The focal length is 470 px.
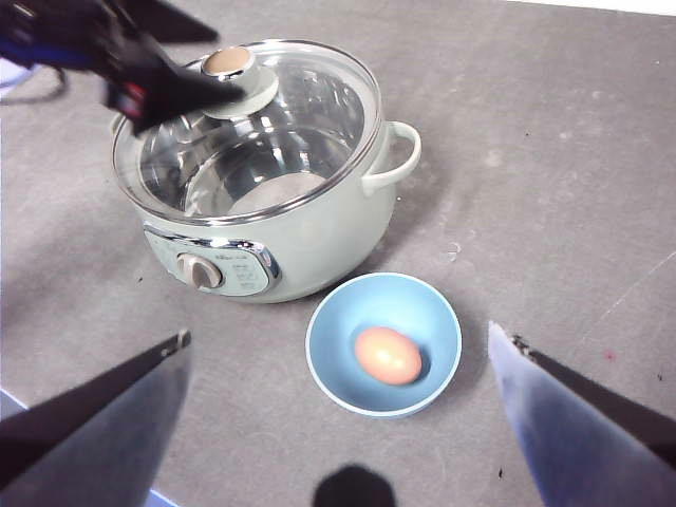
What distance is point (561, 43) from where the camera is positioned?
639 mm

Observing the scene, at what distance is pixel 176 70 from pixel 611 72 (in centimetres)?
51.9

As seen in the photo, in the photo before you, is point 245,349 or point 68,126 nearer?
point 245,349

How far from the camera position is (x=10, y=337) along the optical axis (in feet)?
1.580

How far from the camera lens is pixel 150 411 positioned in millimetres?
104

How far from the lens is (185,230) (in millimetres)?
365

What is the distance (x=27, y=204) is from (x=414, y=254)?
48.8 centimetres

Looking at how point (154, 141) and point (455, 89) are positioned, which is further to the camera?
point (455, 89)

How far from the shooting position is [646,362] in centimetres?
38.1

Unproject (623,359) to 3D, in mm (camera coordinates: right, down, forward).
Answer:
(223, 87, 386)

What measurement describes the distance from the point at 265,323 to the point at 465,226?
0.222m

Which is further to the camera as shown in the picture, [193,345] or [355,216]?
[193,345]

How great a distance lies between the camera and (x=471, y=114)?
584 millimetres

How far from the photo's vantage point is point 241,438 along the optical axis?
39.0 cm

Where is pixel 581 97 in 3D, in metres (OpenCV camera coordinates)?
(0.281, -0.185, 0.572)

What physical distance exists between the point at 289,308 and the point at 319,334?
0.257ft

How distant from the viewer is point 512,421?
121mm

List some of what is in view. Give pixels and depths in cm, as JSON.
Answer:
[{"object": "egg", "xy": [388, 356], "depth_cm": 37.8}]
